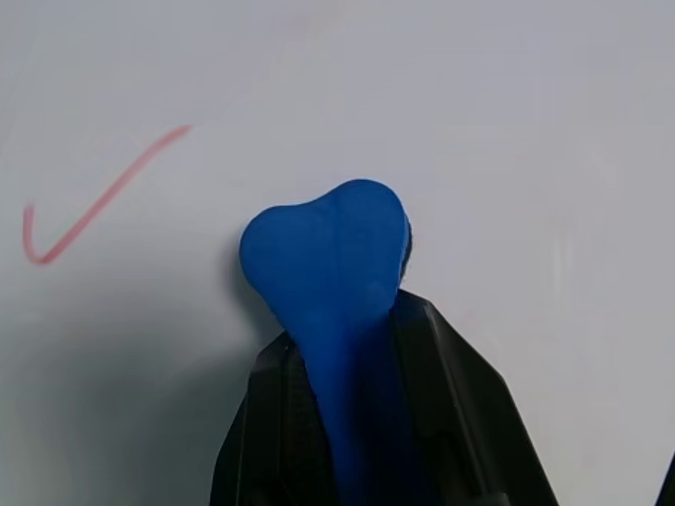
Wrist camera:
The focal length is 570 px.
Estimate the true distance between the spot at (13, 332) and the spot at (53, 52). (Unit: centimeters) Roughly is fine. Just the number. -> 8
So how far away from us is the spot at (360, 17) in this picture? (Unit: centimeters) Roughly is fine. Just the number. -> 16
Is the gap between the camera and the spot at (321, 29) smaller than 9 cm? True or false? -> False
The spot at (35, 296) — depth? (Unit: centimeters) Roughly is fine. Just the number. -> 16
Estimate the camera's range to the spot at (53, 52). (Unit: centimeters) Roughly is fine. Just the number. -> 16
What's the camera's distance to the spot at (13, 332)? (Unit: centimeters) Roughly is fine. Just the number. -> 16
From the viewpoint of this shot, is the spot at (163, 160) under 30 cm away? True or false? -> True
